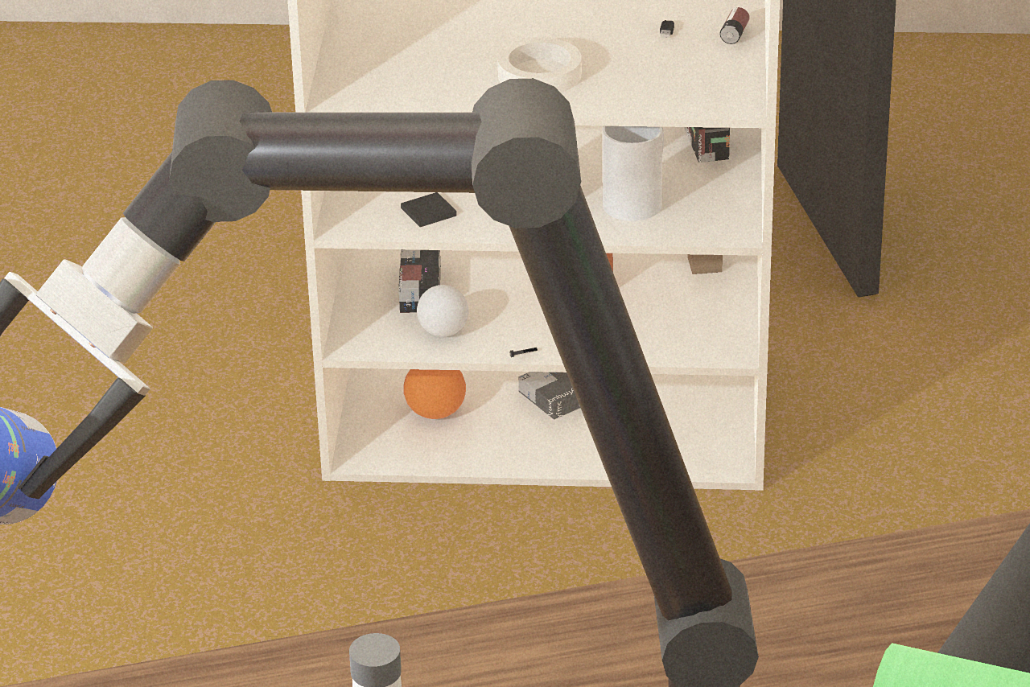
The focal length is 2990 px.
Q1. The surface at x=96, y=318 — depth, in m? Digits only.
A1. 1.86

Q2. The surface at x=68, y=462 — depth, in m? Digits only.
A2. 1.87

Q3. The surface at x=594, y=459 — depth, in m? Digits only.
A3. 3.93

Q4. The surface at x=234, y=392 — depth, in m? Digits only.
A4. 4.09

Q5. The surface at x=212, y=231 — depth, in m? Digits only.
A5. 4.43

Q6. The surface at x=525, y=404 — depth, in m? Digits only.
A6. 4.03

